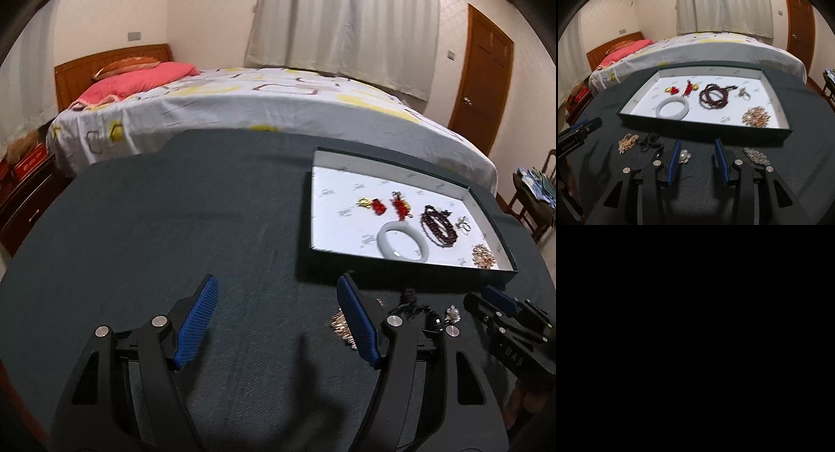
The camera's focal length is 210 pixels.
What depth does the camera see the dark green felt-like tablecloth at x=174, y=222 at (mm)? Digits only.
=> 228
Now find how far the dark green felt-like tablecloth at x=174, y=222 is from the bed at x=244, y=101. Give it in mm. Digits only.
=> 430
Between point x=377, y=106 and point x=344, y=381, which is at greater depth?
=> point x=377, y=106
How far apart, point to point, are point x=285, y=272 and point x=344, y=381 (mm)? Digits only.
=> 110
